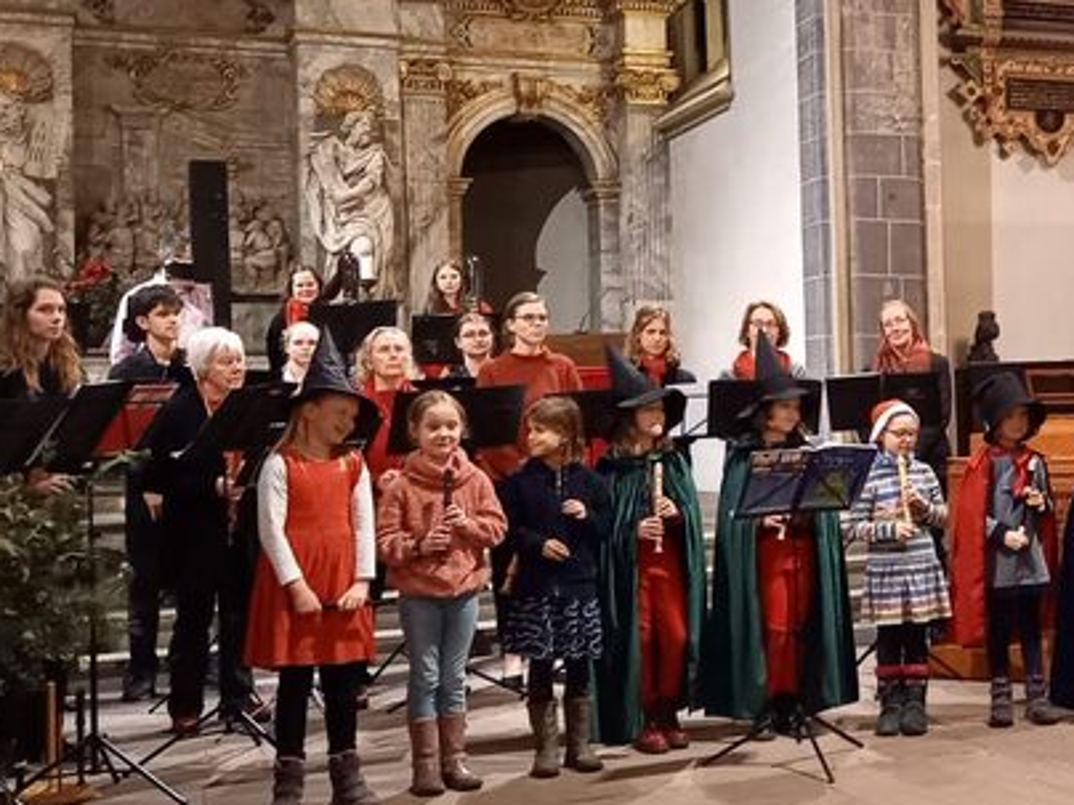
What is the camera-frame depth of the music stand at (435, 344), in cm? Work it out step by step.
Edges: (435, 314), (435, 366)
Physical size parallel to the image plane ≈ 28.4 cm
Size in pixels = 366 - 314 = 52 px
Focal length ≈ 1540 px
Distance = focal length · physical size / size in pixels = 1540 · 28.4 / 52 = 841.1 cm
